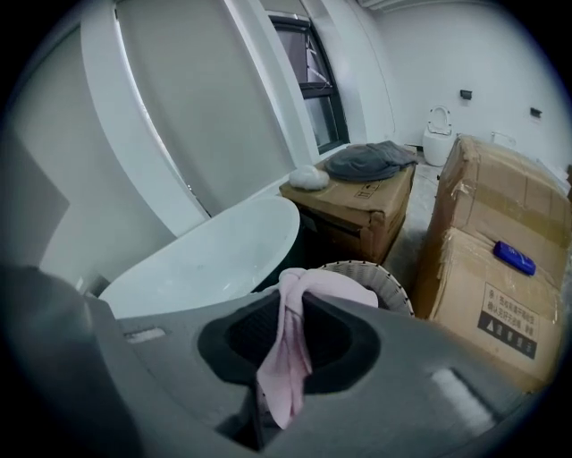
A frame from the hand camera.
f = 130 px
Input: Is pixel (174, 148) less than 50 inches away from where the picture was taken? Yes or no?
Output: Yes.
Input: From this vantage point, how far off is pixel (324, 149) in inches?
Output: 55.2
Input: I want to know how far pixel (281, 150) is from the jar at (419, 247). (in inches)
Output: Not visible.
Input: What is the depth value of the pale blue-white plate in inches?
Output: Can't see any pale blue-white plate.
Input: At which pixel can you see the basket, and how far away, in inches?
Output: (379, 275), 14.6 inches
